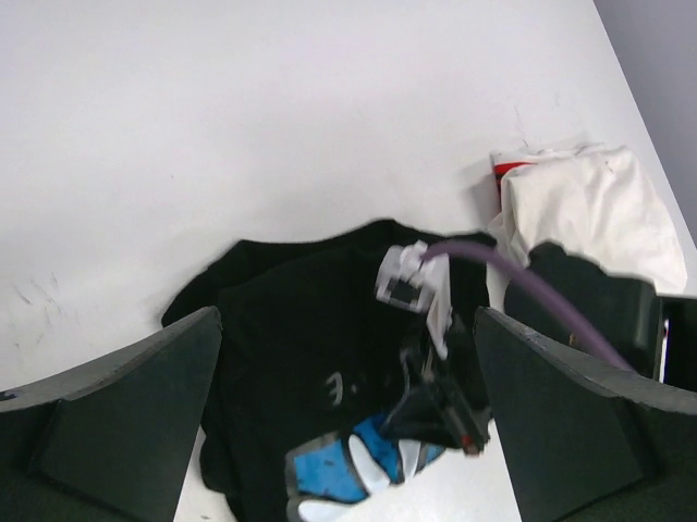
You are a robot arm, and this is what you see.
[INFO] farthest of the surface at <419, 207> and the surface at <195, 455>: The surface at <419, 207>.
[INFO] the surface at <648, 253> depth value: 21.8in.
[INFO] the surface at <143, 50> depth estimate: 13.9in.
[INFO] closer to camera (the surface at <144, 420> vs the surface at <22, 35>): The surface at <144, 420>.
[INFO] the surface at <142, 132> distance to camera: 13.6in.
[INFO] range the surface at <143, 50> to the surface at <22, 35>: 3.1in.
